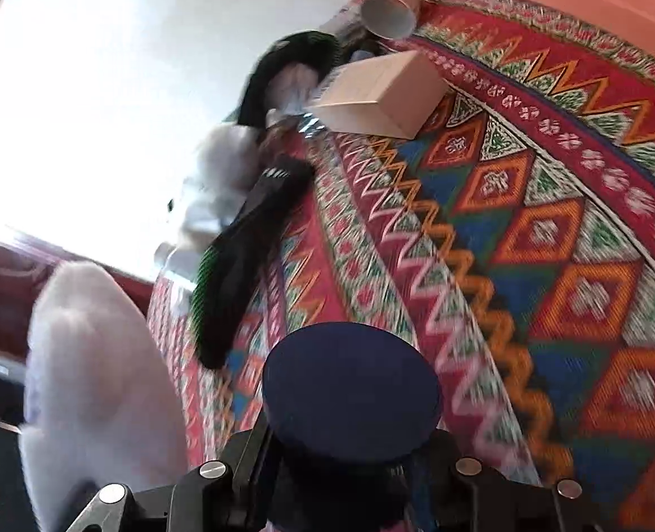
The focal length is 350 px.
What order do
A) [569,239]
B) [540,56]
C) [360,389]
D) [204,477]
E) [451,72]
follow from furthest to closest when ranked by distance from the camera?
[451,72]
[540,56]
[569,239]
[360,389]
[204,477]

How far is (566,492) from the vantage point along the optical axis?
0.05m

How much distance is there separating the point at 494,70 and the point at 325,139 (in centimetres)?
19.5

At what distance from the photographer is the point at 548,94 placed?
155mm

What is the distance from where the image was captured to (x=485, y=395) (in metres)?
0.12

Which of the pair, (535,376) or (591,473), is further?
(535,376)

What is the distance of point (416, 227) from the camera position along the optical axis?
194 mm

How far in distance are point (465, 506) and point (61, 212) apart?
3.817ft

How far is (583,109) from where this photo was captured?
13.4cm

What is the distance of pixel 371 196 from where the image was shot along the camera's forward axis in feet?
0.79

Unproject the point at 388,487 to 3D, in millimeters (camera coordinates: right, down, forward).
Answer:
(19, 70, 92)

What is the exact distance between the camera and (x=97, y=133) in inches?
28.03

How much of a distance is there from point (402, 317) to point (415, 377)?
8.0cm

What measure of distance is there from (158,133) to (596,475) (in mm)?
947

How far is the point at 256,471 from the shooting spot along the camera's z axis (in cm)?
7.5

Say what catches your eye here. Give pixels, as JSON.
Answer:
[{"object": "small tan cardboard box", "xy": [381, 94]}, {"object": "black comb", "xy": [249, 249]}]

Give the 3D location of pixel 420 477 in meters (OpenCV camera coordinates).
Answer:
(0.023, 0.053, 0.073)

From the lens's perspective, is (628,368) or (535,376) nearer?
(628,368)
